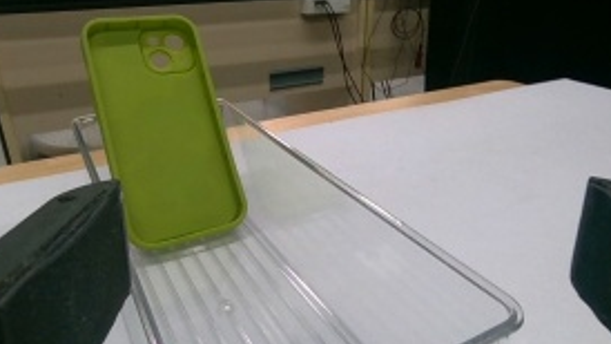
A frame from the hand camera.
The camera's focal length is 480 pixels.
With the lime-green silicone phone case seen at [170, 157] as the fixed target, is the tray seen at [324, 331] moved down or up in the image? Up
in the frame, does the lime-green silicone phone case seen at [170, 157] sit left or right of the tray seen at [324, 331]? Left
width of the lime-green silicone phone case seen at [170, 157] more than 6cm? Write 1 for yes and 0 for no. 1
